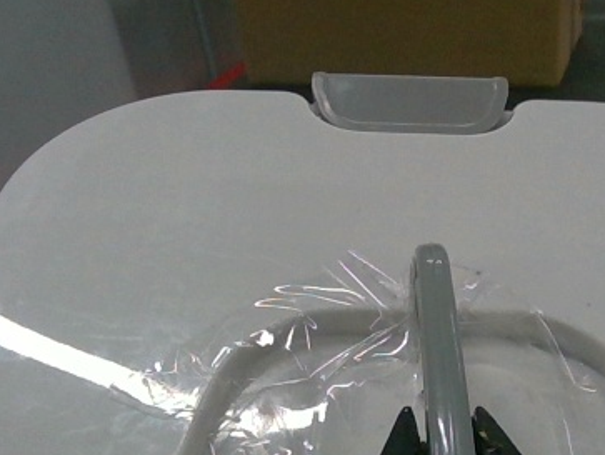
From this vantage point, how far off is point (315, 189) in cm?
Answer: 18.6
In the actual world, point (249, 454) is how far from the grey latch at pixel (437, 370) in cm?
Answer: 5.3
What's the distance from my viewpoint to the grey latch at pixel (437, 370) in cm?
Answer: 9.2
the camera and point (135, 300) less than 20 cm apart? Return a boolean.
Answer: true
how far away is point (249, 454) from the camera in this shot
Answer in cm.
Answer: 12.9
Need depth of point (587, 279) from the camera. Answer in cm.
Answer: 15.2
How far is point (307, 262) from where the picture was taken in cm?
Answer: 16.5
